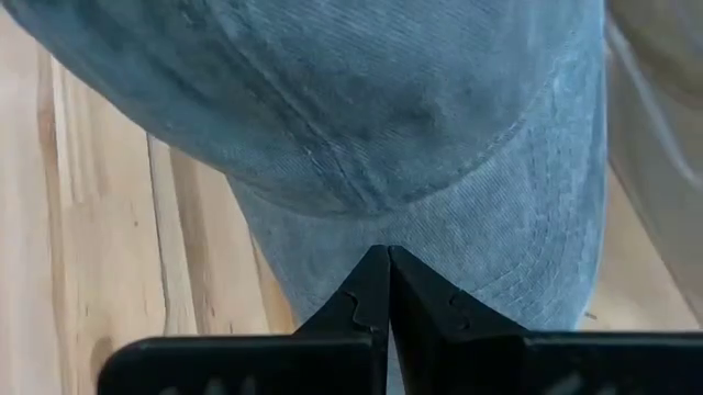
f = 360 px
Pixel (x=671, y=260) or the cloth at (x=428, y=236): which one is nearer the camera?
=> the cloth at (x=428, y=236)
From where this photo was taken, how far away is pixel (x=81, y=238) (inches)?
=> 9.3 in
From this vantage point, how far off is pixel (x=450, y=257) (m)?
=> 0.114 m
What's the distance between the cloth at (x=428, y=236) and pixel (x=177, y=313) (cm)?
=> 17.3 cm
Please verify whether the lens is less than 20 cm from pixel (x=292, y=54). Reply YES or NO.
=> YES
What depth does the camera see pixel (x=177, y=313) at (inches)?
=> 8.3 in
